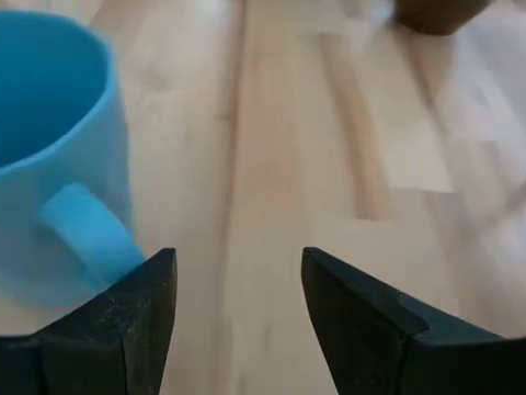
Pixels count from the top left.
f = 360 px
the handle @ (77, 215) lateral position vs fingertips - 44 mm left
